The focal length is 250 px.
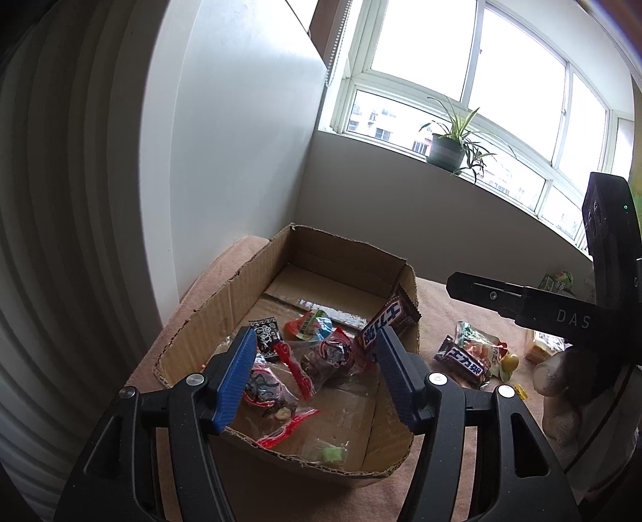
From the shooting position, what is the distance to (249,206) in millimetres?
376

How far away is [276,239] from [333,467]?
9.43 inches

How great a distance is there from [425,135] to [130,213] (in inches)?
61.76

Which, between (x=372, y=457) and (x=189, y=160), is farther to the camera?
(x=189, y=160)

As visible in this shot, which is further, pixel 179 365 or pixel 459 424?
pixel 179 365

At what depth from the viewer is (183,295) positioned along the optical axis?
23.6cm

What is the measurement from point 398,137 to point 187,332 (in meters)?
1.530

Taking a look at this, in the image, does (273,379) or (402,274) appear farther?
(402,274)

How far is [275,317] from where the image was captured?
26.4cm

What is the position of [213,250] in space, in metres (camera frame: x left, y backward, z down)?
(0.130, -0.292, -0.020)

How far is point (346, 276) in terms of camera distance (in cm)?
33.4

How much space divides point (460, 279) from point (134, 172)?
0.737 feet

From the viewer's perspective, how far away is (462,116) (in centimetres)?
111.0

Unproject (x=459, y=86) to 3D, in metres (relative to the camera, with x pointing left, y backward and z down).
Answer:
(-0.882, -1.032, -1.111)

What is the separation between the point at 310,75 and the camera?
43.3cm

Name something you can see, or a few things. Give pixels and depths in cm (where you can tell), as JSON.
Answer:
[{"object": "small green candy", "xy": [333, 456], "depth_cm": 13.9}, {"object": "red-printed clear packet", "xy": [331, 357]}]

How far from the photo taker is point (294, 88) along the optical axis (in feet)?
1.242

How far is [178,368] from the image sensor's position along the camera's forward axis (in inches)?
5.83
